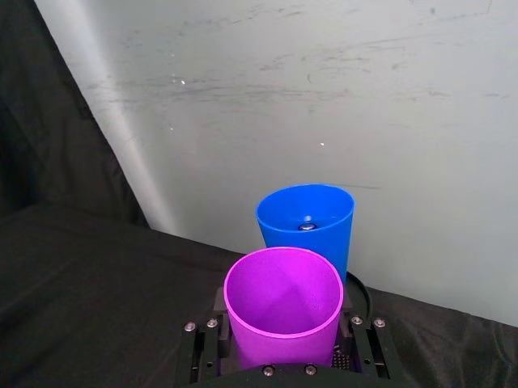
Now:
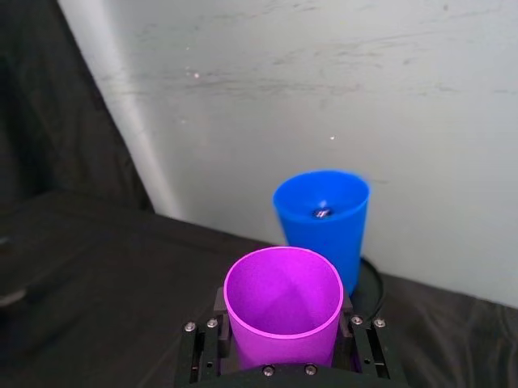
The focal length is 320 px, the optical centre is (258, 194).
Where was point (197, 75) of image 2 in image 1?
[183, 82]
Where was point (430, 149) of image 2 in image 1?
[421, 154]
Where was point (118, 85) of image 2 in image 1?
[104, 93]
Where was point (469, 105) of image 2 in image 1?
[460, 109]
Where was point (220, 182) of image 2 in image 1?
[211, 189]
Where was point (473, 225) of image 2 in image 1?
[467, 230]
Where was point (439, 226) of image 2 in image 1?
[432, 232]
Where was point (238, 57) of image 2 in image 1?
[224, 64]
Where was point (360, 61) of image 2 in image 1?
[348, 66]
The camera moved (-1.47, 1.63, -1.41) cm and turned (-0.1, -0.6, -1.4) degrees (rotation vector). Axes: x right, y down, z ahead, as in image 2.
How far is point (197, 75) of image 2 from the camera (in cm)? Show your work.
Match in image 1: (183, 82)
Lens distortion: small
Corrected for the turn = (183, 82) rotated by (0.1, 0.6, 1.4) degrees = (189, 80)
Parallax in x = 189 - 197 = -8 px, too small to triangulate
Depth ≈ 74.0 cm
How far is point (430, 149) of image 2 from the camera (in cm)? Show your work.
Match in image 1: (421, 154)
Lens distortion: small
Corrected for the turn = (421, 154) rotated by (0.1, 0.6, 1.4) degrees = (426, 157)
Parallax in y = 157 - 149 = 8 px, too small to triangulate
Depth ≈ 56.0 cm
